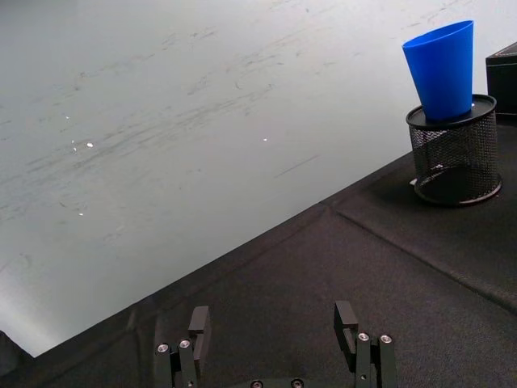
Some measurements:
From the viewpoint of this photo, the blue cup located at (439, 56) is 11.7 in away.
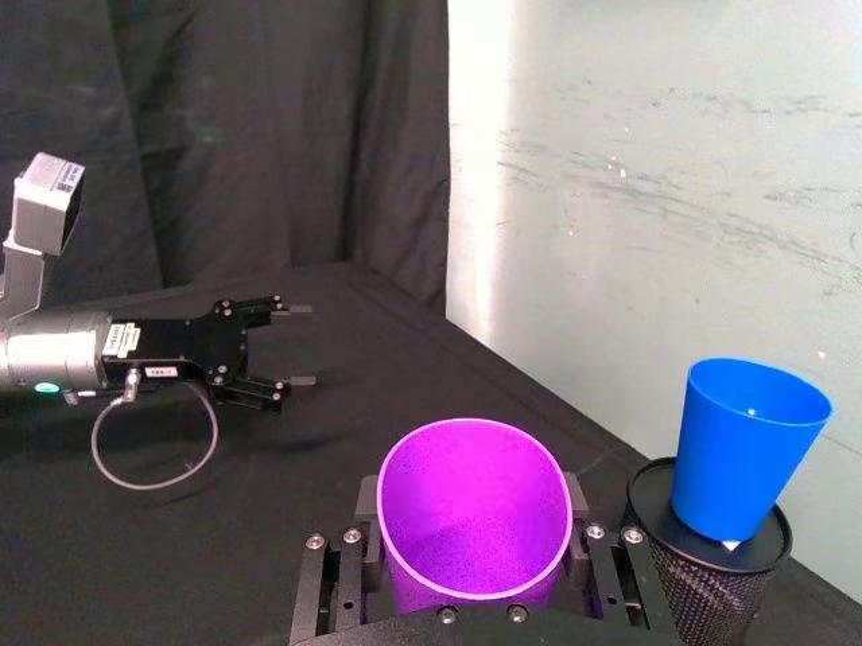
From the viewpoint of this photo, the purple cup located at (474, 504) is 6.7 in away.
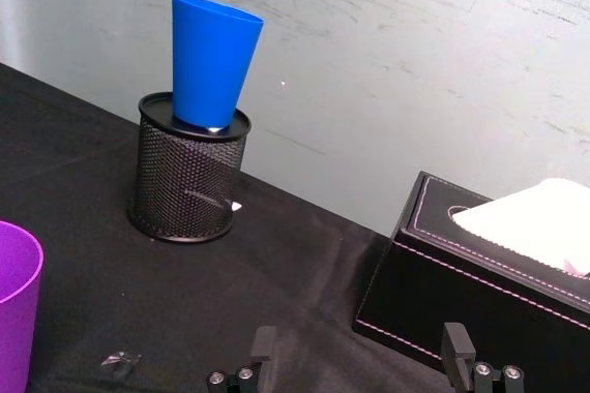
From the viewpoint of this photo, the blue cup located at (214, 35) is 10.3 in away.
